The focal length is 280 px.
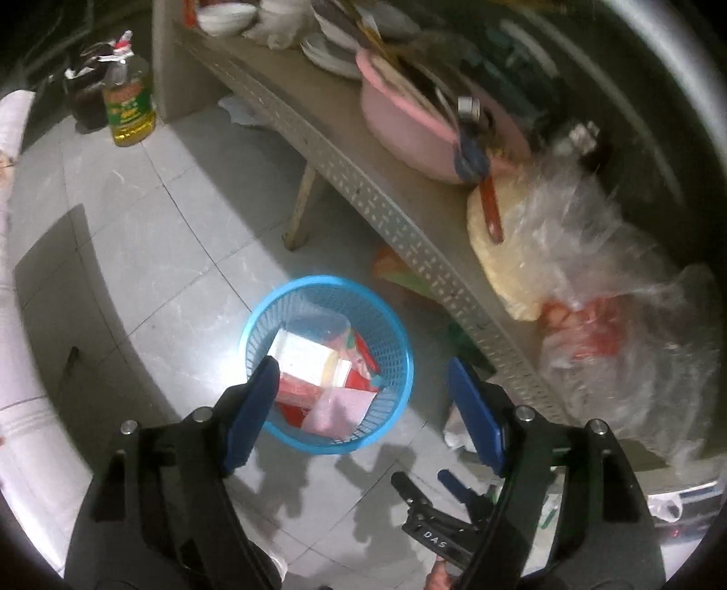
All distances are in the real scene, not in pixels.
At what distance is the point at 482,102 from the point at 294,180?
0.52 m

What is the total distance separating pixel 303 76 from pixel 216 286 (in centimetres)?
44.1

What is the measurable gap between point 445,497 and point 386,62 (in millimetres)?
876

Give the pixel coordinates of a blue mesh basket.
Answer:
(327,279)

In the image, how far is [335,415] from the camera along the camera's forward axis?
0.42 meters

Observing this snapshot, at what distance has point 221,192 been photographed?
0.61m

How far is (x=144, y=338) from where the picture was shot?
1.425ft

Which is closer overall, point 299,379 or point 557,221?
point 557,221

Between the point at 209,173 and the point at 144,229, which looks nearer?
the point at 144,229

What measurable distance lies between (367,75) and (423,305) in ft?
1.71

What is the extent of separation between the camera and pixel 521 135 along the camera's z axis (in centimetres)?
34.2

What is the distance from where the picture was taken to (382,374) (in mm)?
443

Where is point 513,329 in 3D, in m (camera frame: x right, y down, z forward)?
(0.181, 0.050, 0.304)

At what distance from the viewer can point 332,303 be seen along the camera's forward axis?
458 millimetres

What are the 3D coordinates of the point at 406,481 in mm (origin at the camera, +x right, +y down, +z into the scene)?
(39, 183, 218)

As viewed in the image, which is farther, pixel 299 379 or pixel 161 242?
pixel 161 242

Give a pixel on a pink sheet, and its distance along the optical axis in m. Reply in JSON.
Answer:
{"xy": [336, 411], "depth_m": 0.423}

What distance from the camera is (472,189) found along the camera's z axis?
1.192 feet

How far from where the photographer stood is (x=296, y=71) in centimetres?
33.3

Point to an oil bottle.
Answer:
[130,109]

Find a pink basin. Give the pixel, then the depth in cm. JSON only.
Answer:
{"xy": [400, 132], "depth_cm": 27.8}
